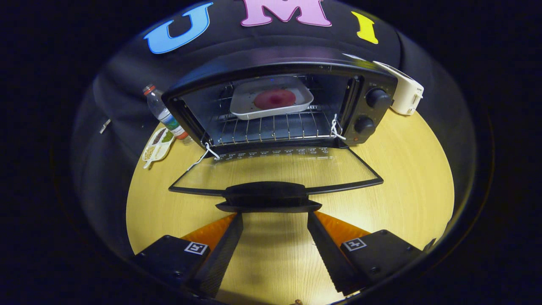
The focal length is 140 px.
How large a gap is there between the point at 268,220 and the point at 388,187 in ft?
0.757

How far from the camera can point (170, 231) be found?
0.193 m

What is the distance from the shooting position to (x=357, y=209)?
0.605 feet

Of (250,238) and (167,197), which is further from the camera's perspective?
(167,197)

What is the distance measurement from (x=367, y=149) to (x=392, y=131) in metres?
0.117

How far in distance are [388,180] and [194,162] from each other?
41.0cm

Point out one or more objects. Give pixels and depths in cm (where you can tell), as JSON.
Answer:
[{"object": "white appliance", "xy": [404, 93]}, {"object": "small divided dish", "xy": [157, 146], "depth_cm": 32.2}, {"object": "black toaster oven", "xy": [279, 67]}, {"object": "wire rack", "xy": [271, 126]}, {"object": "white tray", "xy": [271, 99]}, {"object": "water bottle", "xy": [163, 113]}]

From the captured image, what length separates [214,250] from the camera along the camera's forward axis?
0.069 metres

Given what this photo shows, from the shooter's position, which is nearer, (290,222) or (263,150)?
(290,222)

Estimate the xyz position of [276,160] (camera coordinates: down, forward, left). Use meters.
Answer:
(0.005, 0.244, -0.003)

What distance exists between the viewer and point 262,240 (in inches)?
6.97

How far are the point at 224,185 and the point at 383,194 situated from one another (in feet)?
0.954

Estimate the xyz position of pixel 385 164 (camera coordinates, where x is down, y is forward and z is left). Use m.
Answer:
(0.015, 0.218, -0.225)

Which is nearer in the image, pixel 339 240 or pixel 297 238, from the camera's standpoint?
pixel 339 240

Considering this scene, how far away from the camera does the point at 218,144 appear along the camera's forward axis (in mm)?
240

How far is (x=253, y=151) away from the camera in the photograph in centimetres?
25.9

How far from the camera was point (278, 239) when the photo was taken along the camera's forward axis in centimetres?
17.5

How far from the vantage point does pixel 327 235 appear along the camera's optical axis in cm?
9.0
